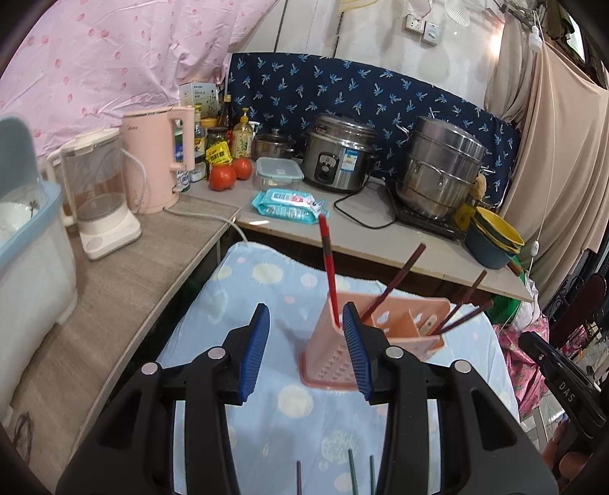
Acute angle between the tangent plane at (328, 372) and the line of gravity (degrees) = 3
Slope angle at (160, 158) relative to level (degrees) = 87
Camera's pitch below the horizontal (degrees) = 38
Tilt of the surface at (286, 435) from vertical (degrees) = 90
